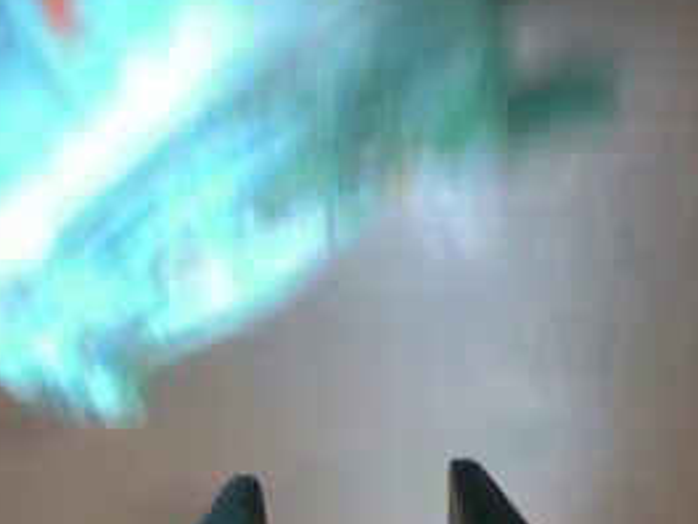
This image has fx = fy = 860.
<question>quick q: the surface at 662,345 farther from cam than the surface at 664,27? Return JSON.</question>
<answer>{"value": true}</answer>
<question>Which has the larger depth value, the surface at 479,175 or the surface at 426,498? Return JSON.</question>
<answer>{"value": "surface at 426,498"}</answer>
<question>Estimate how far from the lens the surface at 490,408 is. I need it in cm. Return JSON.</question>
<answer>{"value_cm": 17.0}</answer>
